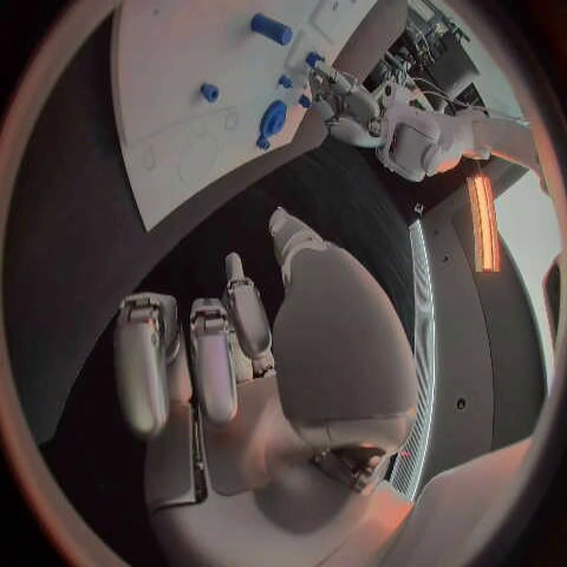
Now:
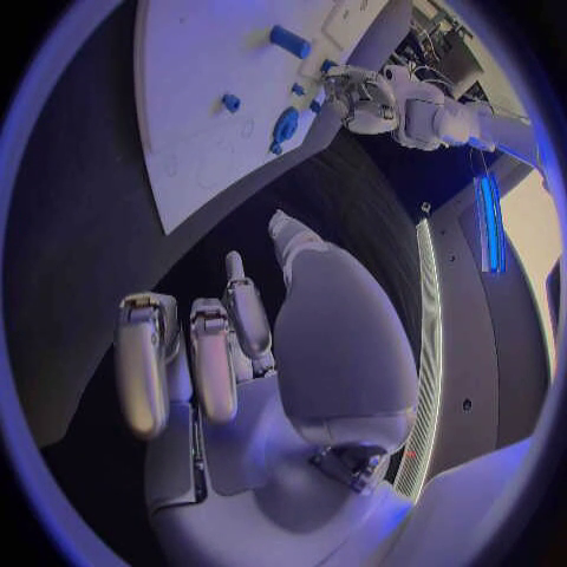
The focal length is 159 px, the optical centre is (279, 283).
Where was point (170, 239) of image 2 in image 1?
[152, 236]
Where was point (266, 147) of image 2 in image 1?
[253, 141]
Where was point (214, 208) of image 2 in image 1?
[198, 204]
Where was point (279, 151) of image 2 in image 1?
[267, 146]
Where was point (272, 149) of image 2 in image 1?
[259, 144]
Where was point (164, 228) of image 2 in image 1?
[145, 225]
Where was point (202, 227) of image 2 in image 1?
[186, 224]
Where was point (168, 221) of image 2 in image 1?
[148, 217]
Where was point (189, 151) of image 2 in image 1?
[168, 144]
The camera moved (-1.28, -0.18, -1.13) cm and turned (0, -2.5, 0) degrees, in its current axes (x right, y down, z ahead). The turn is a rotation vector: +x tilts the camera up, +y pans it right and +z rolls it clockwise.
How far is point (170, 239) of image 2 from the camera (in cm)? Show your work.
Same point in image 1: (152, 236)
Lens distortion: too large to triangulate
Depth by eye ≈ 20.9 cm
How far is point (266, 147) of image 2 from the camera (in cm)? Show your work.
Same point in image 1: (253, 141)
Lens distortion: too large to triangulate
Depth by eye ≈ 25.7 cm
